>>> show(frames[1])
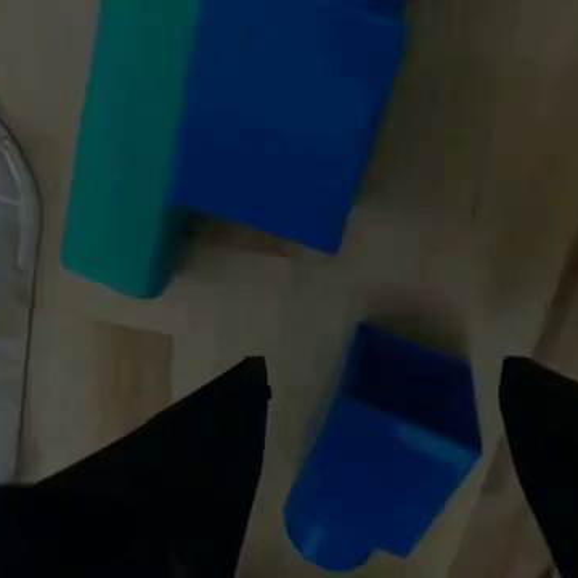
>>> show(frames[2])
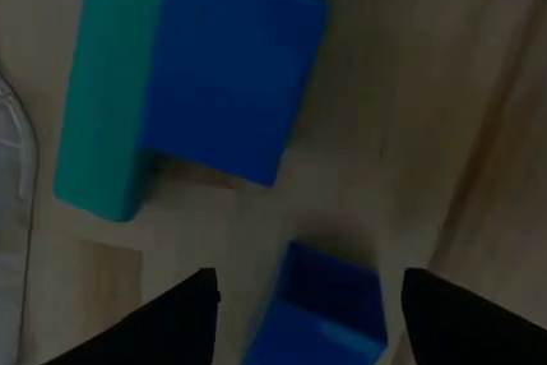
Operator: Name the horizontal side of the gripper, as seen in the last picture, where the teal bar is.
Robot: left
